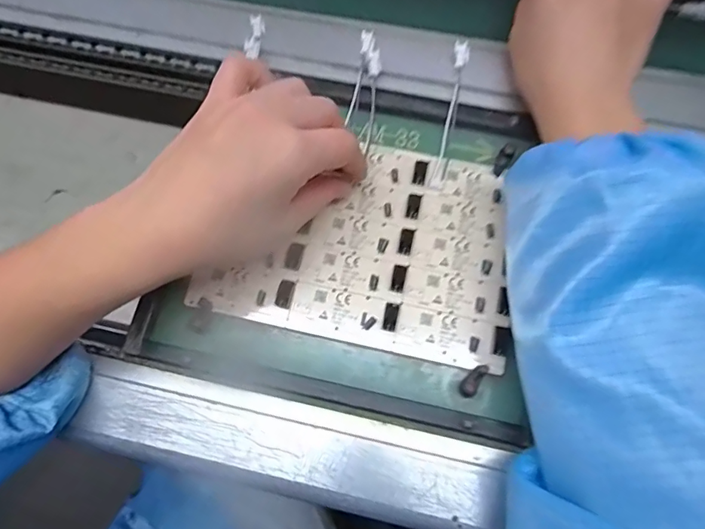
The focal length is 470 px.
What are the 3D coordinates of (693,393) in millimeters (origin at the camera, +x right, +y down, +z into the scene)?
(138, 52, 191)

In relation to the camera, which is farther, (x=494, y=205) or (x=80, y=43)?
(x=80, y=43)

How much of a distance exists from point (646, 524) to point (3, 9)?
0.49 meters

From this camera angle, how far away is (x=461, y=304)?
0.29 meters

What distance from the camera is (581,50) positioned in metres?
0.27

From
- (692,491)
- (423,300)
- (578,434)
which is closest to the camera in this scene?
(692,491)

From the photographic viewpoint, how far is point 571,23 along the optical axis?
10.61 inches

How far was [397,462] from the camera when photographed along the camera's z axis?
25.4 centimetres

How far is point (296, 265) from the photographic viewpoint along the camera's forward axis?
0.29 m

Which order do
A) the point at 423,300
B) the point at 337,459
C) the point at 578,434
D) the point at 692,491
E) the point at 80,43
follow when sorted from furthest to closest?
the point at 80,43 → the point at 423,300 → the point at 337,459 → the point at 578,434 → the point at 692,491

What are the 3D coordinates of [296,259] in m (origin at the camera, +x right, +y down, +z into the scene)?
(-0.035, -0.003, 0.295)

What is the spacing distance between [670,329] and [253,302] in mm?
216

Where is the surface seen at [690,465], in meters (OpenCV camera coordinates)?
(0.131, 0.078, 0.183)

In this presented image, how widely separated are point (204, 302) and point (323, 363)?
78 millimetres

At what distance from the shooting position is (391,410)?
0.875 feet

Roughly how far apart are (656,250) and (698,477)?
0.297 ft

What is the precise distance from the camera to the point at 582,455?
205 mm

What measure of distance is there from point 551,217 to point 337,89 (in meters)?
0.17

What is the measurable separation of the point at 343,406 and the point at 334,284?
0.237 ft

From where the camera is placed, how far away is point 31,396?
0.815ft

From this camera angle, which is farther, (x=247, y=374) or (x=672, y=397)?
(x=247, y=374)

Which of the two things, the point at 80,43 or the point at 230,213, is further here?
the point at 80,43

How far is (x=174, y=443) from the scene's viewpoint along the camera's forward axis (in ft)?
0.85
